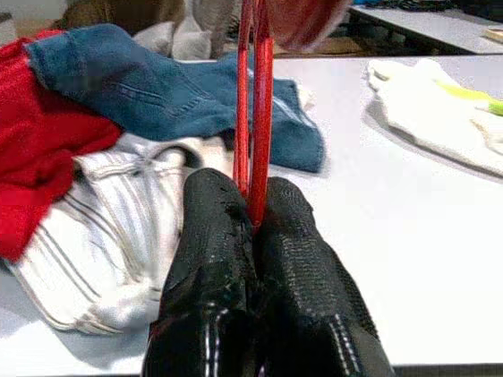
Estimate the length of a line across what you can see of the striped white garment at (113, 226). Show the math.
Actual size ≈ 16.3 cm
Edges: (64, 329), (154, 142)
Size in the image = √((154 − 64)² + (329 − 142)²) = 208 px
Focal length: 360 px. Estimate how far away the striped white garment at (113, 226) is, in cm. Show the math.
Distance from the camera = focal length × actual size ÷ size in the image = 360 × 16.3 ÷ 208 = 28.2 cm
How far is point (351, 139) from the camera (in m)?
0.466
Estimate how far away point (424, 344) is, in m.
0.227
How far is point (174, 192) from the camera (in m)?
0.282
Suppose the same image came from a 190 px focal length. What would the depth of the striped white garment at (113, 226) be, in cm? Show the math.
Distance from the camera = focal length × actual size ÷ size in the image = 190 × 16.3 ÷ 208 = 14.9 cm
